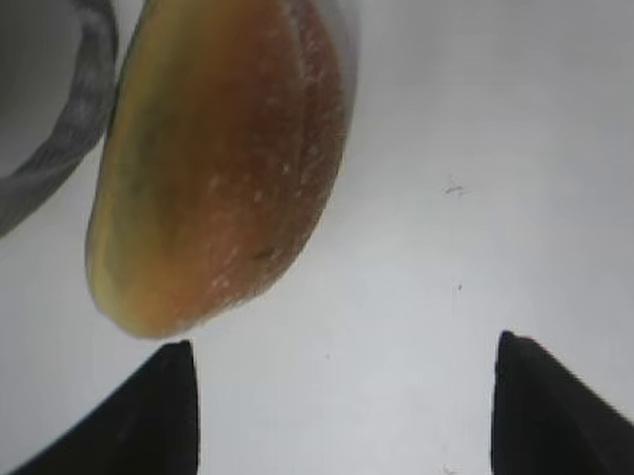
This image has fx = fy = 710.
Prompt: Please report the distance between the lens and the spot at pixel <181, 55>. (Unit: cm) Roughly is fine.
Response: 18 cm.

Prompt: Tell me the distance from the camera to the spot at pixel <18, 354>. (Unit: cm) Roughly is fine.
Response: 27 cm.

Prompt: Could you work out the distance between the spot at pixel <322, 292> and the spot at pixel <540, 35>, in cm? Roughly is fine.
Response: 11 cm.

